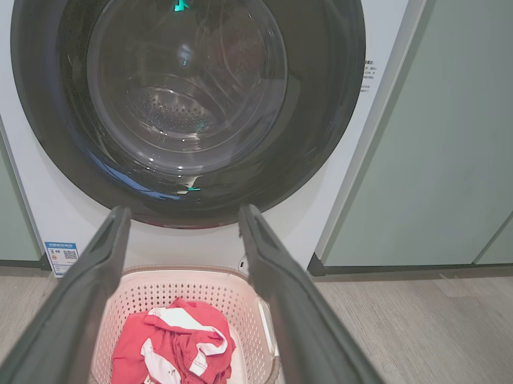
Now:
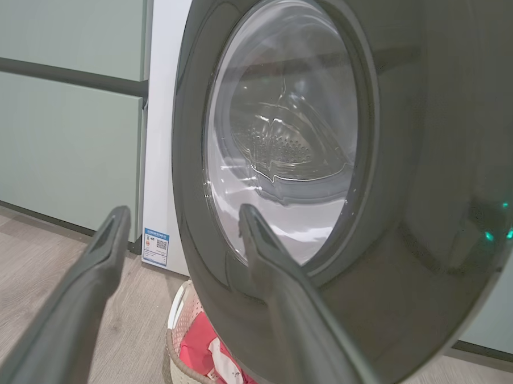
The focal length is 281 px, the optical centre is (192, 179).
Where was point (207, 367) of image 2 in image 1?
[142, 374]
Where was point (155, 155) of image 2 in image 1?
[28, 158]
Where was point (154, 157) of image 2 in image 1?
[28, 161]
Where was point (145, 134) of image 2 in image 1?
[7, 135]
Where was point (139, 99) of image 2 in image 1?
out of view
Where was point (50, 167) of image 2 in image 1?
out of view
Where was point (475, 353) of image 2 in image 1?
[387, 272]
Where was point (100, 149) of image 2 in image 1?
out of view
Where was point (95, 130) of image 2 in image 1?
out of view
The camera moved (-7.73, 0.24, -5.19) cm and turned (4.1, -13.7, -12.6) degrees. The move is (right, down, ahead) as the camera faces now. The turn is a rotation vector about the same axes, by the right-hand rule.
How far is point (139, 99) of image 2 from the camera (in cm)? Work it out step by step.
Same point in image 1: out of view, so can't triangulate
Estimated depth ~ 55.3 cm
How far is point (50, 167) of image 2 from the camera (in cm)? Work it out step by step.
Same point in image 1: out of view, so can't triangulate
Estimated depth ~ 72.0 cm
